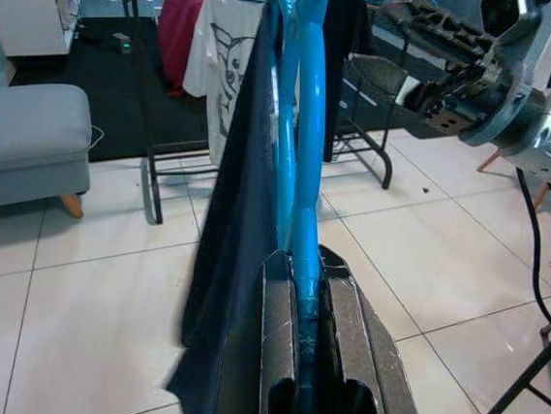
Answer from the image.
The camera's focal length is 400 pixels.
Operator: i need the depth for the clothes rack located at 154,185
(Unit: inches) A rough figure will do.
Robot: 56
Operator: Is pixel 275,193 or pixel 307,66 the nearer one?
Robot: pixel 307,66
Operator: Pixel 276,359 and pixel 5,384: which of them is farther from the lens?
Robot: pixel 5,384
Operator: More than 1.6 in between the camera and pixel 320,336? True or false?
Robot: true
